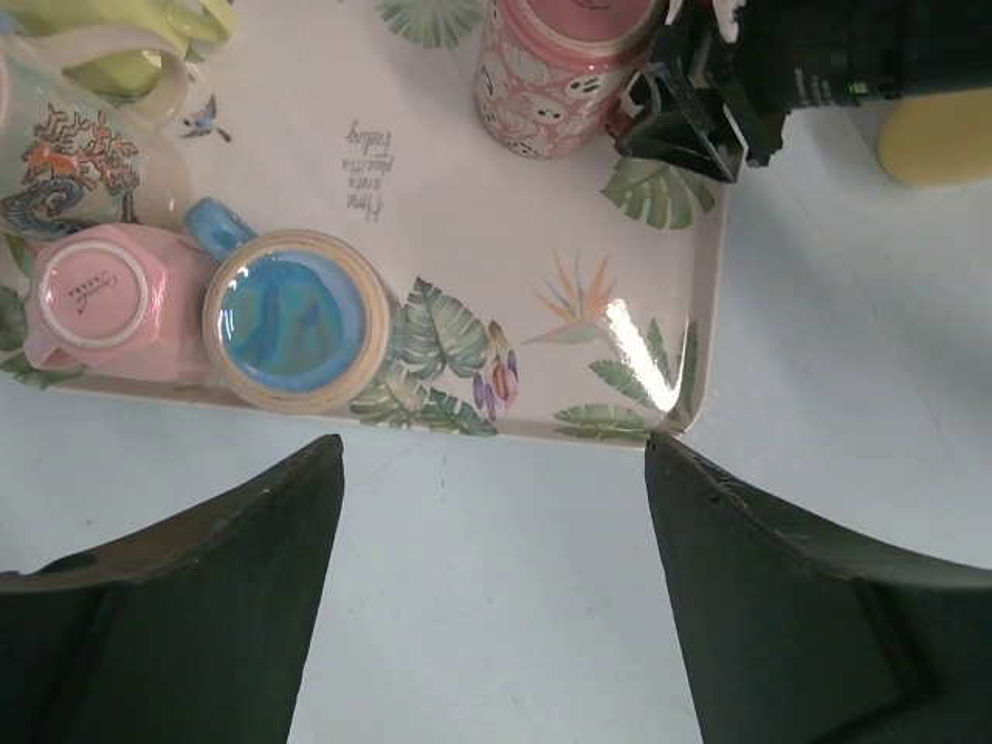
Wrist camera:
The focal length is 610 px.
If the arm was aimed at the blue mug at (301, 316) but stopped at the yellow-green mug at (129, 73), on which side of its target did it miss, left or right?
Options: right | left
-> left
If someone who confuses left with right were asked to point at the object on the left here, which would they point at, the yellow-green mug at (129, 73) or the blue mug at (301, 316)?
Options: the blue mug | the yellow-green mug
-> the blue mug
